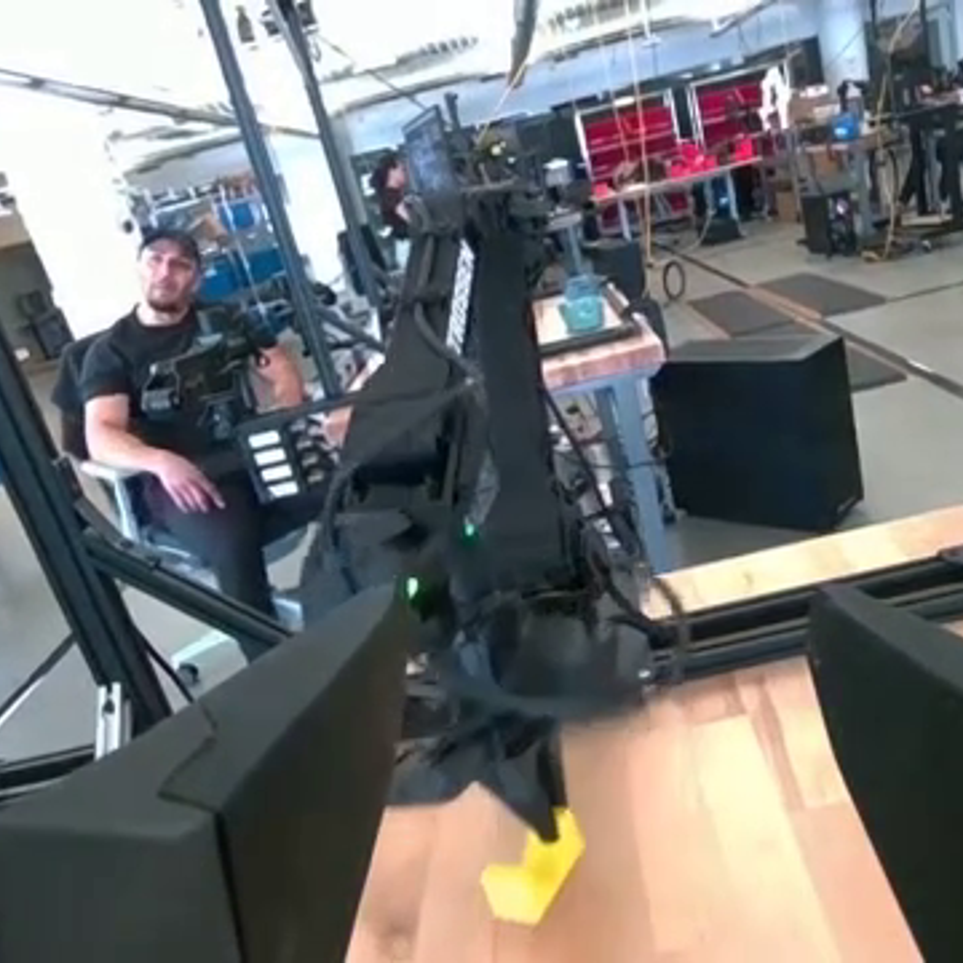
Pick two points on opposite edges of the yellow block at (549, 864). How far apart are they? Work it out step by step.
Actual size ≈ 6.9 cm
Endpoints: (492, 912), (581, 839)
Apparent size = √((581 − 492)² + (912 − 839)²) = 115 px
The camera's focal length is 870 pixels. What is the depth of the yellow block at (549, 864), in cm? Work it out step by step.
Distance from the camera = focal length × actual size / apparent size = 870 × 6.9 / 115 = 52.2 cm
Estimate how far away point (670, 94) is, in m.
5.115
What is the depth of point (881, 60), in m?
5.040
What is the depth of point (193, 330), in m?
2.013
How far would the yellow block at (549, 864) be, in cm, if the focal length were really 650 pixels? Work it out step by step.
Distance from the camera = focal length × actual size / apparent size = 650 × 6.9 / 115 = 39.0 cm
